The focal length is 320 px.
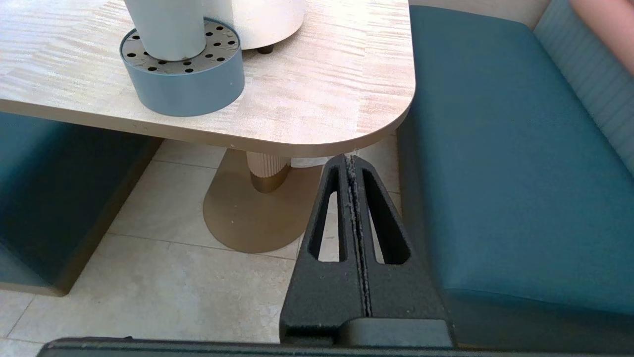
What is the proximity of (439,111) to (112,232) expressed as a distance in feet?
3.575

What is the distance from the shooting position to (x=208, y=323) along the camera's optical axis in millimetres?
885

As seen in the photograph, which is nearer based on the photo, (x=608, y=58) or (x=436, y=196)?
(x=436, y=196)

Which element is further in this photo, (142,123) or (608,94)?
(608,94)

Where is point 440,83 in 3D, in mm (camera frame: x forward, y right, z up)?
(972, 373, 296)

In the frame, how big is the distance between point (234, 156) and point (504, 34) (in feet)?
3.739

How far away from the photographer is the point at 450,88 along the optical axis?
95.9 centimetres

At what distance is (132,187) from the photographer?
3.678 feet

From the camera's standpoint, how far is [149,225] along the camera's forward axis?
3.474ft

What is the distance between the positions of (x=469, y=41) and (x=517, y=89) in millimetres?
286

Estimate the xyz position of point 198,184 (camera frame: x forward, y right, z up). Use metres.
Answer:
(1.177, -0.444, -0.015)

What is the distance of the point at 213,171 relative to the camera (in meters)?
1.216

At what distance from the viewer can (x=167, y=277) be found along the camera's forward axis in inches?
37.65

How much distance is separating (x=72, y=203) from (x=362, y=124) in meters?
0.854

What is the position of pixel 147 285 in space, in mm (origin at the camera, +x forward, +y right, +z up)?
(939, -509, -312)

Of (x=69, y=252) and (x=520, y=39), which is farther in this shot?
(x=520, y=39)

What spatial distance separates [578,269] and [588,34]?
2.760 feet

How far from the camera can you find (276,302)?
93.3cm

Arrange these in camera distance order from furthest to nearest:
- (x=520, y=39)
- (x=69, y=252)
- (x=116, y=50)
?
(x=520, y=39)
(x=69, y=252)
(x=116, y=50)

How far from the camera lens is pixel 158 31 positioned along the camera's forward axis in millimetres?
291

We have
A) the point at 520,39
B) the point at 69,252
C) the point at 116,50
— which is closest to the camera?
the point at 116,50

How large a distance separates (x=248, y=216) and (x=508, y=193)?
0.780m

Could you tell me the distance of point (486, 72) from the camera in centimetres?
102.4
